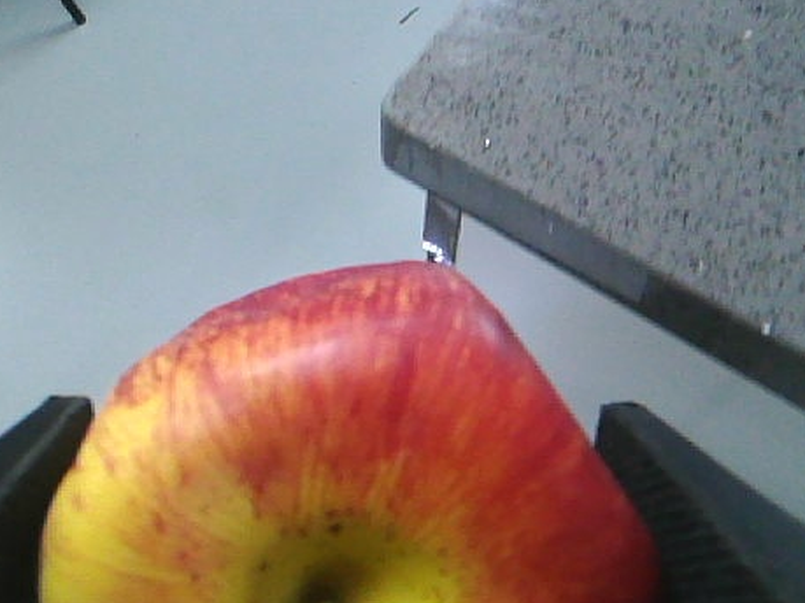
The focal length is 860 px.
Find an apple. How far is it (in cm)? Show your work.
Location: (353, 502)
Opposite edges: (65, 477), (611, 477)
Size in pixels = 611 - 65 = 546 px
Physical size ≈ 5.9 cm
Depth = focal length · physical size / size in pixels = 860 · 5.9 / 546 = 9.3 cm
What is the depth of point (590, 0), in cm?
36.5
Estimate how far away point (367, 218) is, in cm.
129.2
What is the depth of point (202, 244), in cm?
128.8
